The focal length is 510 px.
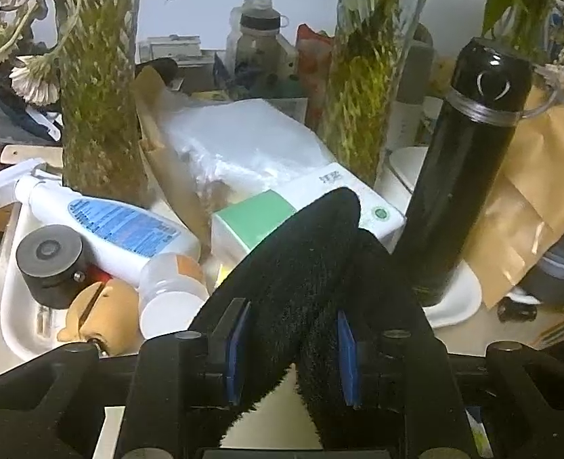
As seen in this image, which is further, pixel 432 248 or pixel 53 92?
pixel 432 248

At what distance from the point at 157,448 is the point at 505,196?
0.480 meters

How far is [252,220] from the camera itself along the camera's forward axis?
0.386 m

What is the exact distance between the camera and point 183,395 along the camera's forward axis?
0.263 ft

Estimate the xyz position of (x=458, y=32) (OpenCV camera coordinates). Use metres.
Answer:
(0.394, -0.435, 1.010)

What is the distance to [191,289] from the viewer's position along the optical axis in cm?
35.0

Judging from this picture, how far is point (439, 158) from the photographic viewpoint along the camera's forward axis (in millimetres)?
389

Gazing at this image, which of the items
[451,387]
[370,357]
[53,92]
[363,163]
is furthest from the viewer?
[363,163]

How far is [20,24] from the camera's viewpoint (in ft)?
0.615

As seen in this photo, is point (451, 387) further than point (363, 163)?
No

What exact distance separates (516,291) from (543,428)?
0.449 metres

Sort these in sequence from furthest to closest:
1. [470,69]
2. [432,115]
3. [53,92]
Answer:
[432,115], [470,69], [53,92]

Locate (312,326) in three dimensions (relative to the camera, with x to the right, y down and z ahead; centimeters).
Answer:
(0.8, 2.4, 12.5)

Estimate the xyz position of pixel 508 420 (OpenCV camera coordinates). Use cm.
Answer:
(3.7, 3.2, 7.3)

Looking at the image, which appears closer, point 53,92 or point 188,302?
point 53,92

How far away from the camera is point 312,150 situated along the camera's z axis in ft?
1.590

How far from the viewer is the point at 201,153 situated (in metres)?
0.463

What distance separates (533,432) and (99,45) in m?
0.432

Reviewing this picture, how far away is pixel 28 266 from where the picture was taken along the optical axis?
0.366 meters

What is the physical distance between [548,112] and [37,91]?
0.454 metres

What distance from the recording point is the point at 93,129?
440 millimetres

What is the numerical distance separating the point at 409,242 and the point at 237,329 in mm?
351
